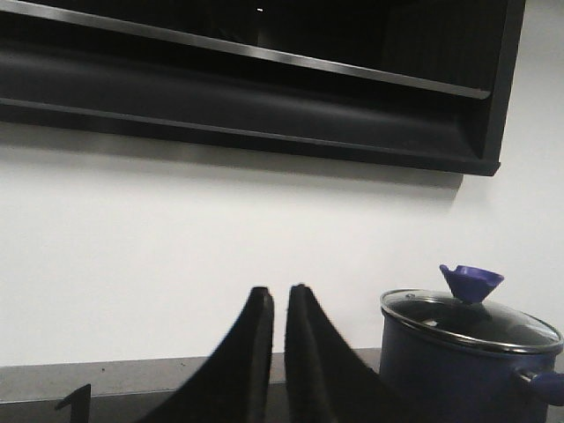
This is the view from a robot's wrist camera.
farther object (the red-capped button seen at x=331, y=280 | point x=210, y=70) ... Red-capped button not visible.
